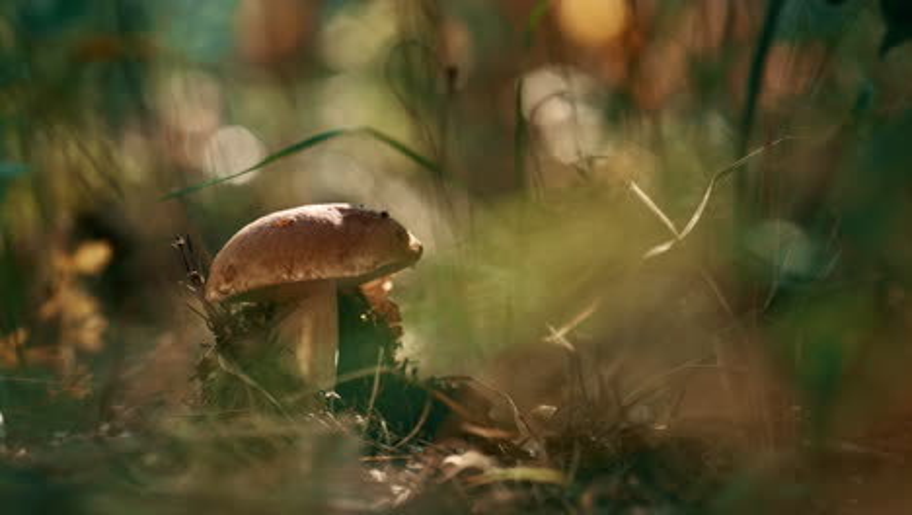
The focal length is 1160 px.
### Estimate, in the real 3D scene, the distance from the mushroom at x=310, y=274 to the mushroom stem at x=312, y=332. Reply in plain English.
In the real scene, the mushroom at x=310, y=274 and the mushroom stem at x=312, y=332 are separated by 3.4 cm, point to point.

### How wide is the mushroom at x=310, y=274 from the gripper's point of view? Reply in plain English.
The mushroom at x=310, y=274 measures 8.4 cm across.

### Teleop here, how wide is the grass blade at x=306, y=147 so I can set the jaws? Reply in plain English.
Side to side, the width of the grass blade at x=306, y=147 is about 0.4 cm.

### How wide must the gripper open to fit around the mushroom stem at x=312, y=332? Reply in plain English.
The mushroom stem at x=312, y=332 measures 2.6 cm across.

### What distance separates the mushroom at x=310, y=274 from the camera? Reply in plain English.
In this image, the depth of the mushroom at x=310, y=274 is roughly 46.6 cm.

